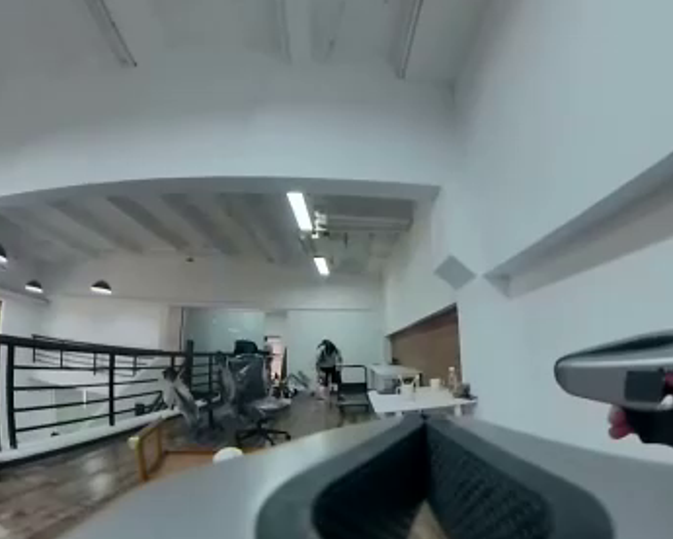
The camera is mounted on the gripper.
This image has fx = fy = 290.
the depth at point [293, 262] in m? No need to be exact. 6.4
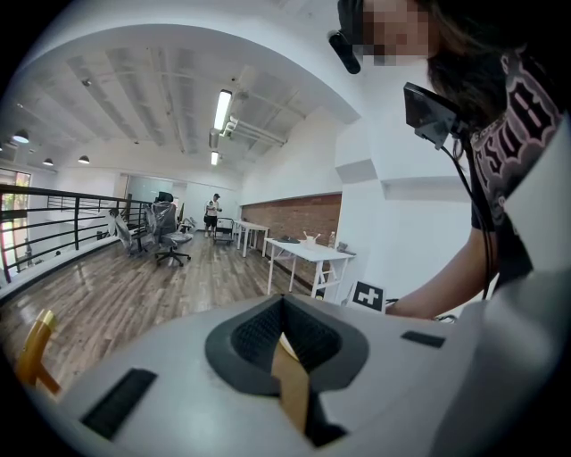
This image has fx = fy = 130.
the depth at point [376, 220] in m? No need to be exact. 1.1
